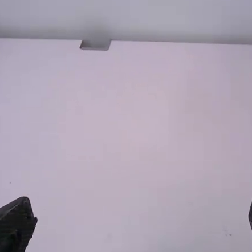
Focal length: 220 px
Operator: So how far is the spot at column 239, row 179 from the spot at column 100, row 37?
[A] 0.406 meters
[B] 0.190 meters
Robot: A
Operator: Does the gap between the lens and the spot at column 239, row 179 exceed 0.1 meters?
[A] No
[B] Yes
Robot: B
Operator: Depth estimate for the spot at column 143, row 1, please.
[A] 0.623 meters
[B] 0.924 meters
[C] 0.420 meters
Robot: C
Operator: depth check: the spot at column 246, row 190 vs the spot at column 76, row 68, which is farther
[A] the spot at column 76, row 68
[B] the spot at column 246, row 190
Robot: A
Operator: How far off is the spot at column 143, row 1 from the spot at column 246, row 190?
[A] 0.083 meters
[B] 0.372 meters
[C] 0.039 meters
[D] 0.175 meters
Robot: B
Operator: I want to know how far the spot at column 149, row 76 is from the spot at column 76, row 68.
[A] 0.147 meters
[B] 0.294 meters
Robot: A
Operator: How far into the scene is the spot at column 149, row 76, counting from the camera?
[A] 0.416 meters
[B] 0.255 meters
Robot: A
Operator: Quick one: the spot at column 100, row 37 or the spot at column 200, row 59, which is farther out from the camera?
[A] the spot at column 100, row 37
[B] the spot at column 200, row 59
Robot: A
